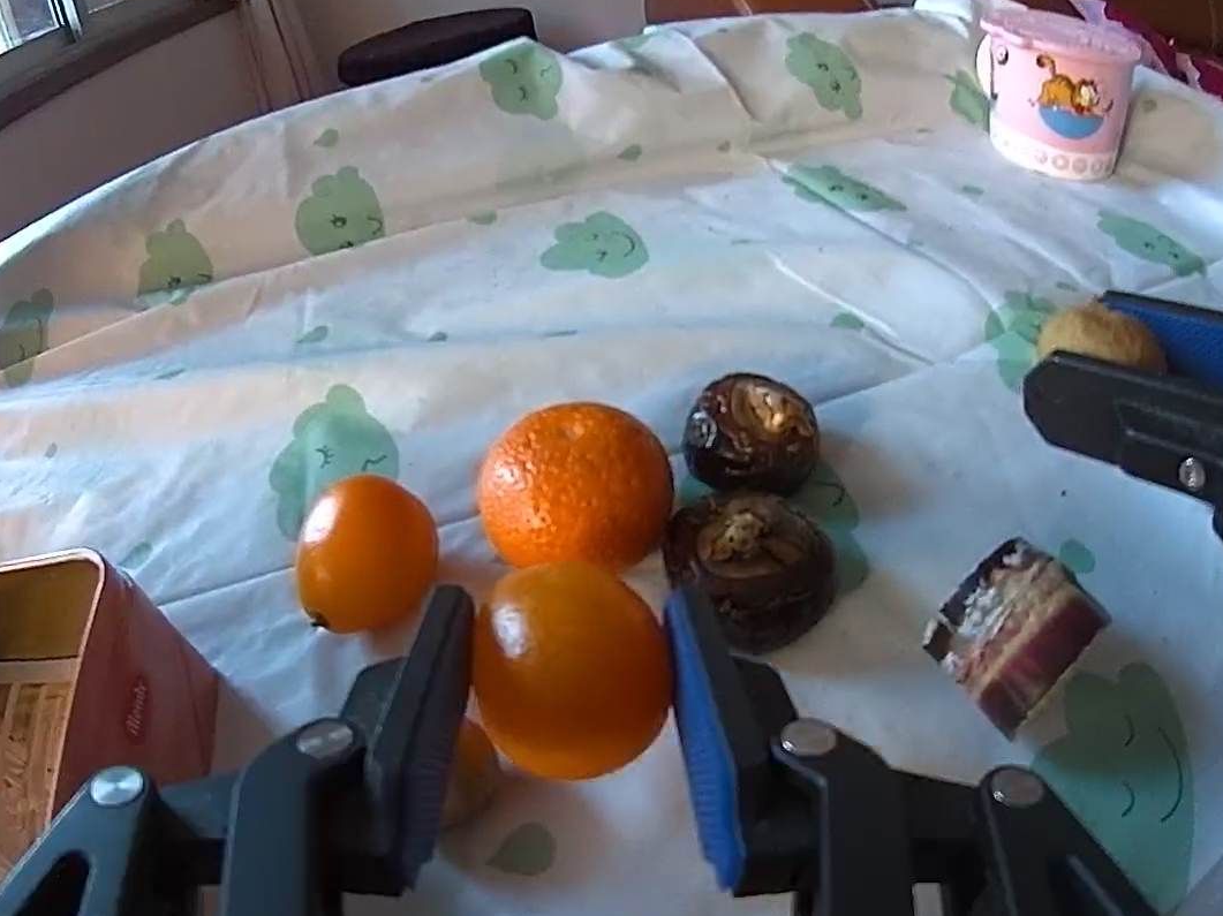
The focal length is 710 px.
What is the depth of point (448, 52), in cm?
173.8
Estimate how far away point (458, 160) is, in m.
0.332
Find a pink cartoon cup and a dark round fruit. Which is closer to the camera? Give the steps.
Pink cartoon cup: pixel (1057, 78), depth ≈ 27.7 cm
Dark round fruit: pixel (749, 432), depth ≈ 17.4 cm
Comparison: 17.4 < 27.7
Closer: dark round fruit
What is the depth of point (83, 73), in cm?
118.5
